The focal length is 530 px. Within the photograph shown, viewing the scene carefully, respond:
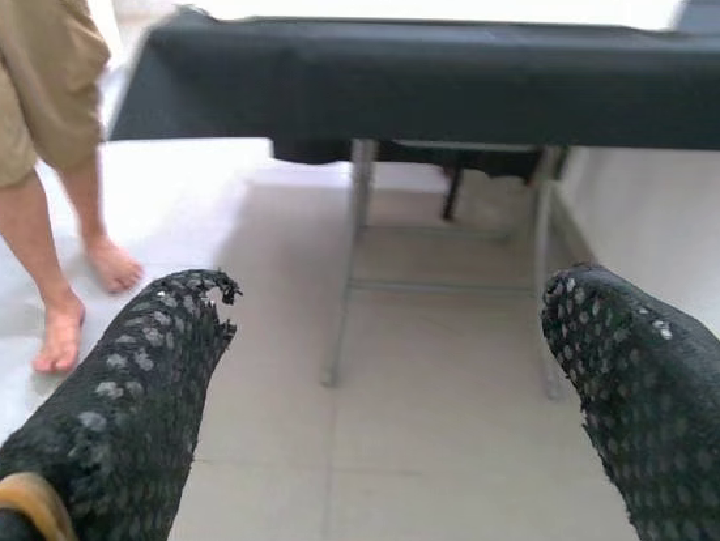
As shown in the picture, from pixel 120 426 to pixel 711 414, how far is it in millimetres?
69

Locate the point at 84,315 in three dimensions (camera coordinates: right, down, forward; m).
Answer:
(-0.598, 0.098, 1.128)

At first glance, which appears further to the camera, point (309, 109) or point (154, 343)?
point (309, 109)

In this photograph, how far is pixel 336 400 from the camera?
98.5 centimetres

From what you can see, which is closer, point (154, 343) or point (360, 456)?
point (154, 343)

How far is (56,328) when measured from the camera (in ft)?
3.398

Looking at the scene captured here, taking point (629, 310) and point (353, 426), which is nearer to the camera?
point (629, 310)

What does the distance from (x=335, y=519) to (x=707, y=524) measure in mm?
847

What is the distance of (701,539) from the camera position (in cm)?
6.6

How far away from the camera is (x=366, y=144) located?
97.6cm

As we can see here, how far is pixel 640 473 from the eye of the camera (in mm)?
75

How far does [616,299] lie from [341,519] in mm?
841

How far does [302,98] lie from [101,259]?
861 millimetres

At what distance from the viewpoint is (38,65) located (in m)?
0.896

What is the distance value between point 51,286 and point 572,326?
3.797ft

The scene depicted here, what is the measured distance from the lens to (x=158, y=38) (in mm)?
546

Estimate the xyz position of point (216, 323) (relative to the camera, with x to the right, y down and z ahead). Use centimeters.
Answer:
(-2.5, 0.9, 9.0)

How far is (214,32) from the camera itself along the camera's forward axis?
0.547m

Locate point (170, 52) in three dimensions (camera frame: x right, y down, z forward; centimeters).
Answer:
(-20.3, -23.3, 55.0)

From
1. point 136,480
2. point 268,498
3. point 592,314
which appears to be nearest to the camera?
point 136,480

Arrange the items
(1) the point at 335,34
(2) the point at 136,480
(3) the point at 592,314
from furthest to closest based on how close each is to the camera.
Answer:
(1) the point at 335,34 > (3) the point at 592,314 > (2) the point at 136,480

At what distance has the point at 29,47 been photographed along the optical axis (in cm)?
86.7

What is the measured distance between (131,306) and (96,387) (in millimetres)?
19
